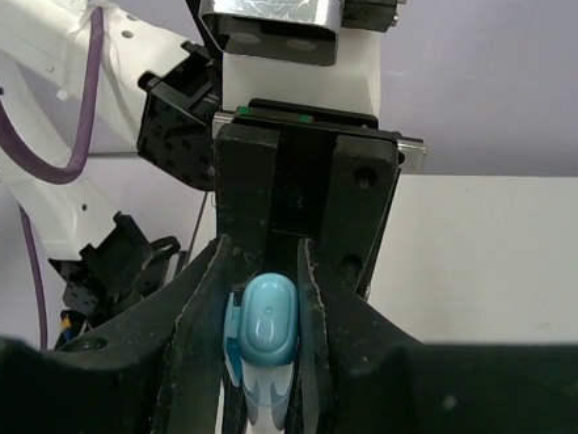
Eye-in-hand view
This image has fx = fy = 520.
I'm trying to figure out if the surface at x=562, y=371 or the surface at x=95, y=248 is closer to the camera. Which? Reply in plain English.
Going with the surface at x=562, y=371.
I'm trying to figure out if the surface at x=36, y=34 or the surface at x=548, y=248 is closer to the camera. Which? Reply in plain English.
Going with the surface at x=36, y=34.
I'm trying to figure out if the surface at x=511, y=277 or the surface at x=324, y=333 is closer to the camera. Which? Reply in plain English.
Going with the surface at x=324, y=333.
Give me the direct distance from the surface at x=511, y=277 to the surface at x=147, y=189. Reply in plain English.
My estimate is 0.510 m.
In this picture, how far from the camera is the surface at x=147, y=189? Reply in plain English.
I'd say 0.760 m.
